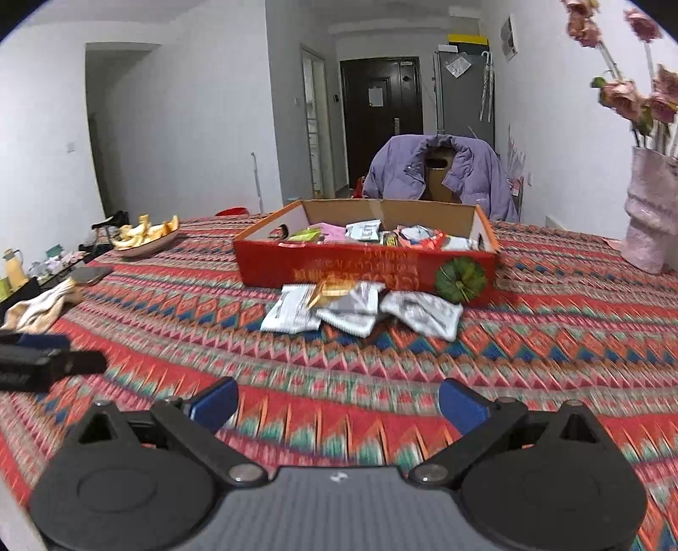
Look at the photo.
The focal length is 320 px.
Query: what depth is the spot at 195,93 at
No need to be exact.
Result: 242cm from the camera.
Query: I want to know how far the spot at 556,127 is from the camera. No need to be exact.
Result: The camera is 103cm from the spot at 556,127.
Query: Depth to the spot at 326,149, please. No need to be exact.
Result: It's roughly 391cm from the lens.
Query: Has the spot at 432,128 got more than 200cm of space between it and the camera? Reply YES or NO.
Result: YES
